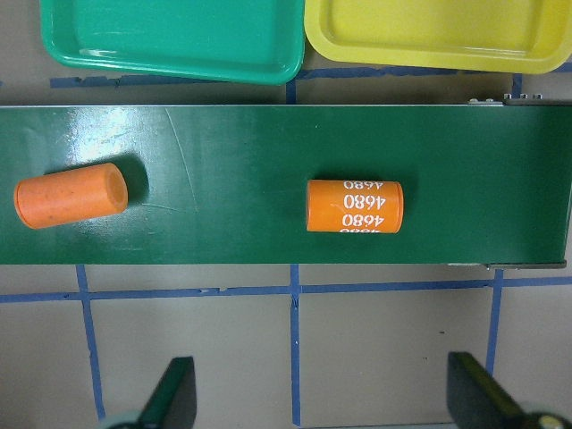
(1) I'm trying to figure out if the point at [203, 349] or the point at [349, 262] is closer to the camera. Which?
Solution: Closer: the point at [349, 262]
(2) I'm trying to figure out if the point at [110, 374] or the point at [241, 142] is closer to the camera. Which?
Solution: Closer: the point at [241, 142]
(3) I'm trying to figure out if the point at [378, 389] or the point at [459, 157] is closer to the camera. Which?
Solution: Closer: the point at [459, 157]
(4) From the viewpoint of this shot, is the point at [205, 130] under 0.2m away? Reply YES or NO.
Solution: NO
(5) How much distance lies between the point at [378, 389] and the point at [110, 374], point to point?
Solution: Around 0.34m, point to point.
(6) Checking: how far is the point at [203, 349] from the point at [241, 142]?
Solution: I get 0.27m.
